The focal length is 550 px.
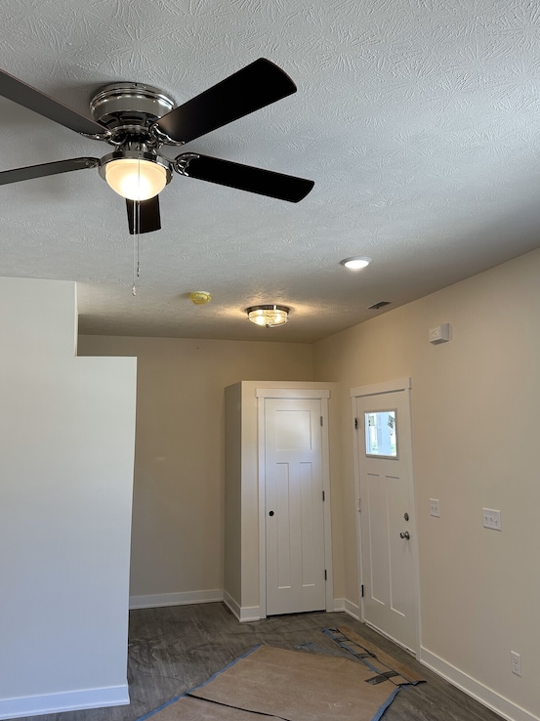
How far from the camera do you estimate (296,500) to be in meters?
5.15

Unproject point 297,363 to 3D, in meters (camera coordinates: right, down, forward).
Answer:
(0.30, 0.04, 6.13)

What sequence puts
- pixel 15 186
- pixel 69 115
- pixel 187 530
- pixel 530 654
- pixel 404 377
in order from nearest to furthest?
1. pixel 69 115
2. pixel 15 186
3. pixel 530 654
4. pixel 404 377
5. pixel 187 530

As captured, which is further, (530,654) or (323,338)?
(323,338)

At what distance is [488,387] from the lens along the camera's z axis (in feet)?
11.1

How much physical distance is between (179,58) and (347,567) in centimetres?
466

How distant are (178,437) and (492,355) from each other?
327cm

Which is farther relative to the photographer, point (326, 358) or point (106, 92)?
point (326, 358)

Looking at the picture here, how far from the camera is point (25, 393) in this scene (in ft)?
11.3

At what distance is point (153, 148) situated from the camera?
165cm

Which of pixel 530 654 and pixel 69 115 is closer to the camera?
pixel 69 115

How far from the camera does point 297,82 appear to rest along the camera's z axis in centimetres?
158

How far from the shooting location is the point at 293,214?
256 cm

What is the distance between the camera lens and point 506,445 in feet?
10.5

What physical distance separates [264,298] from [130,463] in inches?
60.0

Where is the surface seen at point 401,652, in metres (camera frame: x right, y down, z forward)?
(0.97, 2.14, 4.07)

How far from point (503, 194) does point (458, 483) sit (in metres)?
1.98

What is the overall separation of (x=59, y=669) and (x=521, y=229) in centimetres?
356

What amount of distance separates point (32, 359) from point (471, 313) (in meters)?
2.82

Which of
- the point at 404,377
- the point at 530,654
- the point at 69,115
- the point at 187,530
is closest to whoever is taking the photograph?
the point at 69,115

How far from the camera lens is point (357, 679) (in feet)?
11.8

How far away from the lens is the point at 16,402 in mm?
3418

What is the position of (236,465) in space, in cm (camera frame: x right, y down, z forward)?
(-31, 99, 520)
